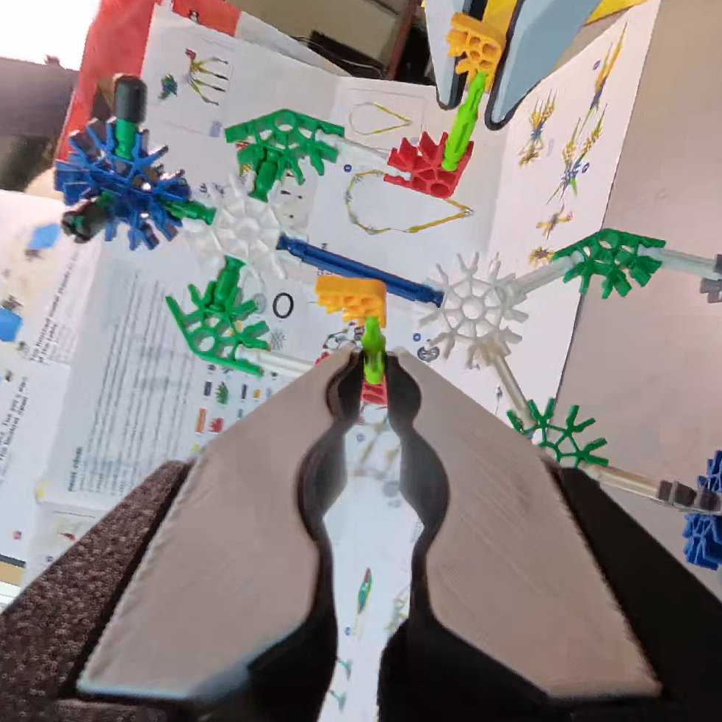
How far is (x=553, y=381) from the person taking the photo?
31.4cm

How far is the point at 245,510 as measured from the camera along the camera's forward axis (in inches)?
3.41

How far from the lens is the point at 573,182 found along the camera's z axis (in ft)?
1.244

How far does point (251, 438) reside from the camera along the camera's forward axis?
102 mm

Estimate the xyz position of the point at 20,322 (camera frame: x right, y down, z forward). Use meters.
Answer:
(-0.272, -0.026, 0.491)

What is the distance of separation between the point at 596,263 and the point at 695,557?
98mm

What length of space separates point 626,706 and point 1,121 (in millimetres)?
665

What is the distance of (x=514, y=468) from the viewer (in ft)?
0.310

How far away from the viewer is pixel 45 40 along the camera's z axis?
2.042 feet

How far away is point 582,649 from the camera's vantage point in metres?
0.065

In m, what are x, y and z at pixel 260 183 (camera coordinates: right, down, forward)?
(-0.031, -0.053, 0.192)

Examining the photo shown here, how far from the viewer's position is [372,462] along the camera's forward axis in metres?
0.470

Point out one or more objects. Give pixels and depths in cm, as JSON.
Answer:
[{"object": "red connector", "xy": [430, 162], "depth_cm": 18.8}, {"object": "instruction sheet", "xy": [540, 139], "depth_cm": 45.1}]
